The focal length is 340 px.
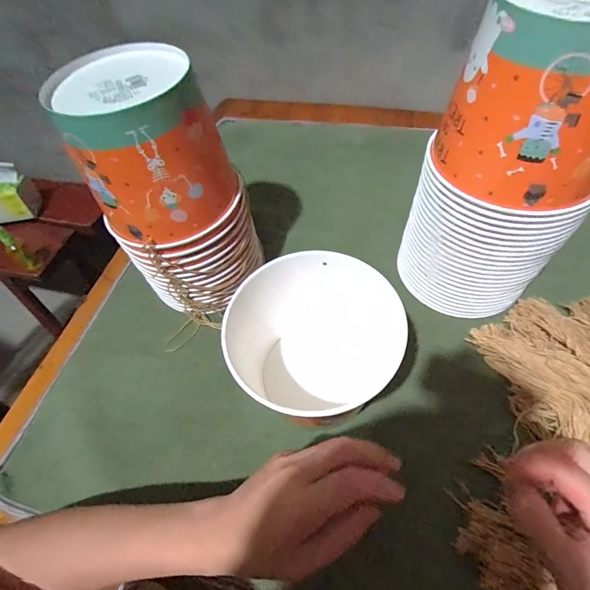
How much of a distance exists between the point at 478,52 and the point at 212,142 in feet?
0.78

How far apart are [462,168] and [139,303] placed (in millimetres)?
445

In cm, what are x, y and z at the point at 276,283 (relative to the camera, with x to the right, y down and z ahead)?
(-1.9, -1.2, 35.4)

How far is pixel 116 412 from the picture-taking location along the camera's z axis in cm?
40.6

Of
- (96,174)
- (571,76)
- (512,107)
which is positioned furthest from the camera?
(96,174)

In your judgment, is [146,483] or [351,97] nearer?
[146,483]

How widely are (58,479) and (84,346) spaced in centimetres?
16.5

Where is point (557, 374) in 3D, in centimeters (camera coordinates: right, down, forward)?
(27.8, 8.4, 36.5)

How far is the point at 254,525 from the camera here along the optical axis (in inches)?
9.09

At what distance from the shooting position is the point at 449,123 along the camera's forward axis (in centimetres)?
31.7

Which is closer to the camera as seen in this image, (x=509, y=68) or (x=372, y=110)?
(x=509, y=68)

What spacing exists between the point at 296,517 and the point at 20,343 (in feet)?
4.41

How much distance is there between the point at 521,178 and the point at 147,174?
323 mm

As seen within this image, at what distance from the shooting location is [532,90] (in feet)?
0.81

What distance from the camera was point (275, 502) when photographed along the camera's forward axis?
0.753 feet

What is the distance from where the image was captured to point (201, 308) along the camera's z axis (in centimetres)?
47.0

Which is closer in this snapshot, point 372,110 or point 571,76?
point 571,76

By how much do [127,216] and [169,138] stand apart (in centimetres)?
9.2

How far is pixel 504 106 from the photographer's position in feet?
0.86

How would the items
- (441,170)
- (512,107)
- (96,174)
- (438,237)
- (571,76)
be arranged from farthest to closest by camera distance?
(438,237) → (441,170) → (96,174) → (512,107) → (571,76)

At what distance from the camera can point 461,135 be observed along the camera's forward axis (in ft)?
1.00

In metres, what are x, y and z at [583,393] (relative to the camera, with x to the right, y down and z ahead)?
(0.295, 0.101, 0.352)

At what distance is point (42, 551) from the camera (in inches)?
10.76
